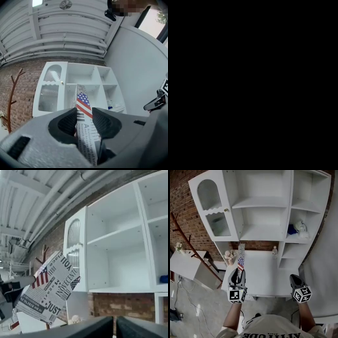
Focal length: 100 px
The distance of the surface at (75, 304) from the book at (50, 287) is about 0.566 m.
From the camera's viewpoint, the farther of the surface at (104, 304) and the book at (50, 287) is the surface at (104, 304).
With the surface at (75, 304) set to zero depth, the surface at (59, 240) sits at 0.992 m.
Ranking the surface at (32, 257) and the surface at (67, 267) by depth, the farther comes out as the surface at (32, 257).
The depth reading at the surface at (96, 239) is 0.613 m.
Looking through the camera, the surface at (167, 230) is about 0.394 m away.
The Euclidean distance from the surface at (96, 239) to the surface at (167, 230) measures 0.425 m.
